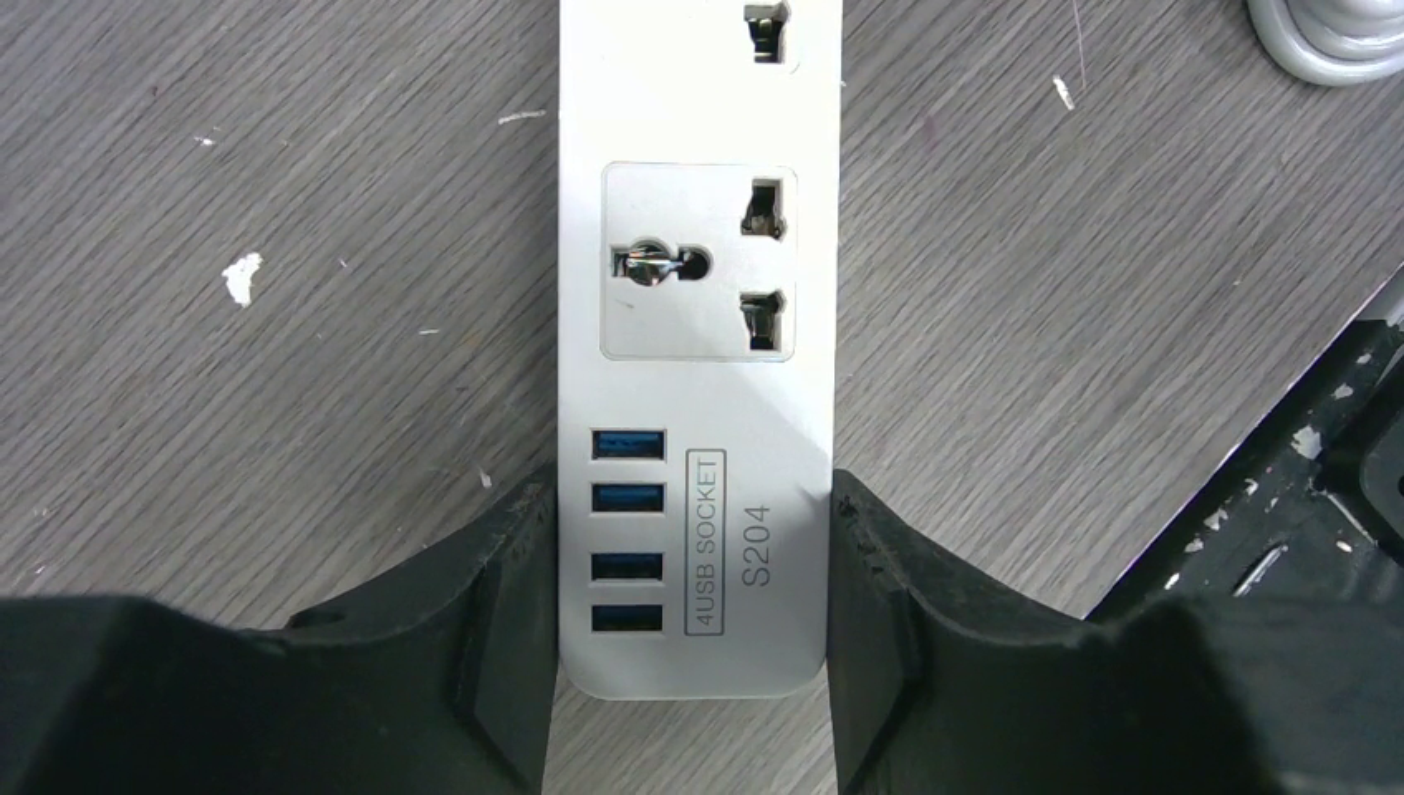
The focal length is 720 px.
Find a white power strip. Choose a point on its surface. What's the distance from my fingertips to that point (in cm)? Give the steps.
Where the fingertips would meet: at (689, 488), depth ≈ 14.9 cm
White power strip: at (699, 78), depth ≈ 12.1 cm
Forward = object depth - fingertip depth = 12.1 - 14.9 = -2.8 cm
Right of the fingertips ≈ 0.2 cm
Down from the fingertips ≈ -7.3 cm
Straight-line distance = sqrt(forward^2 + right^2 + down^2) = sqrt((-2.8)^2 + 0.2^2 + (-7.3)^2) = 7.8 cm
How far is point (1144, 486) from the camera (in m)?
0.175
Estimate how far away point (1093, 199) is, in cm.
16.8
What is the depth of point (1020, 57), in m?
0.164
